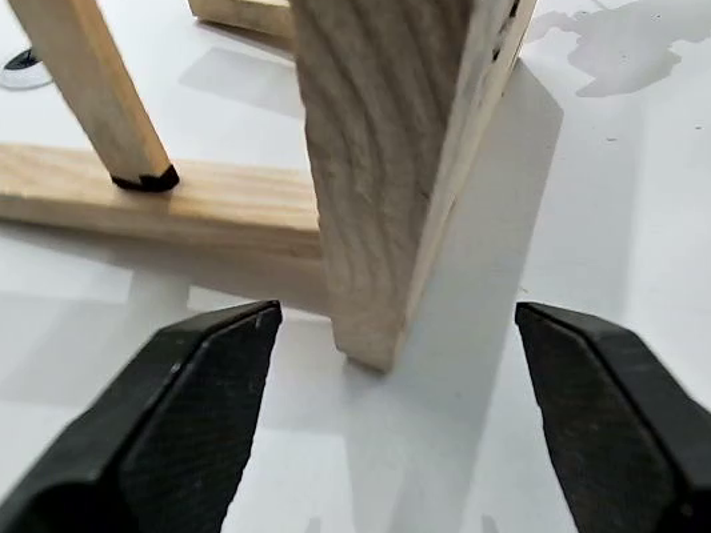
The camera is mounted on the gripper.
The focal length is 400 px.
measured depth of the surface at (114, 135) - 16.3 centimetres
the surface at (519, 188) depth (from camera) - 20.0 centimetres
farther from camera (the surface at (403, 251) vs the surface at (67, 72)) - The surface at (67, 72)
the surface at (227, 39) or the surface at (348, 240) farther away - The surface at (227, 39)
